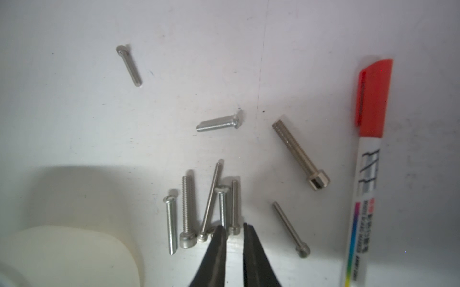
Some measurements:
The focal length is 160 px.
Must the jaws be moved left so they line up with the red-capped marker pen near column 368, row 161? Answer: No
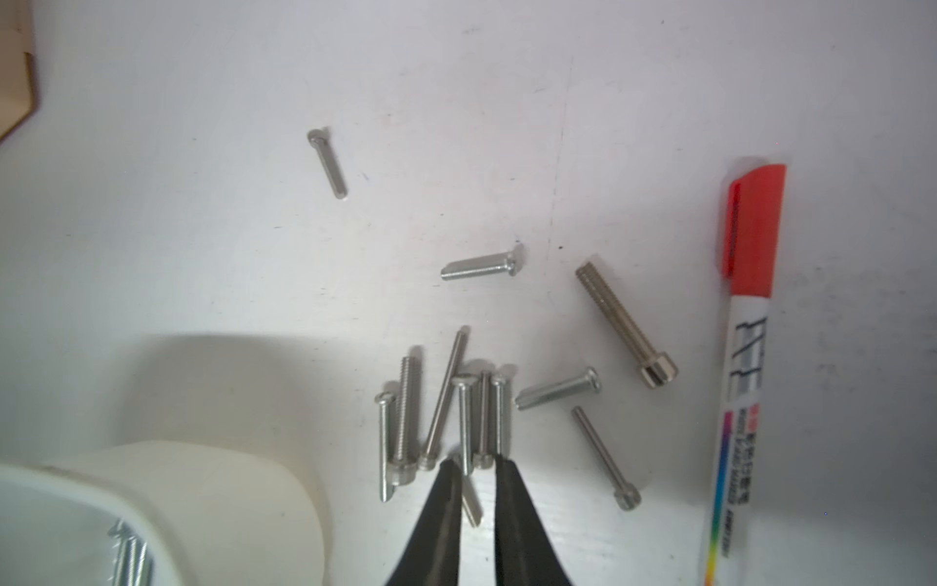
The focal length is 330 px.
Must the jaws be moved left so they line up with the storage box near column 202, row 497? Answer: Yes
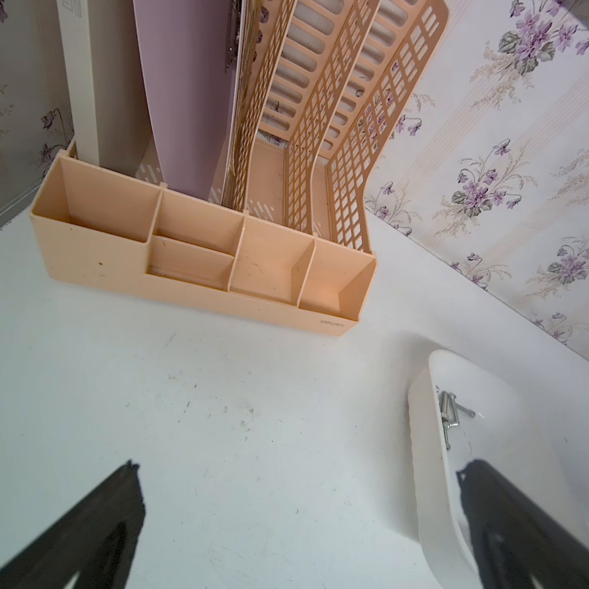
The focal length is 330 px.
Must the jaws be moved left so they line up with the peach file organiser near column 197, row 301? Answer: Yes
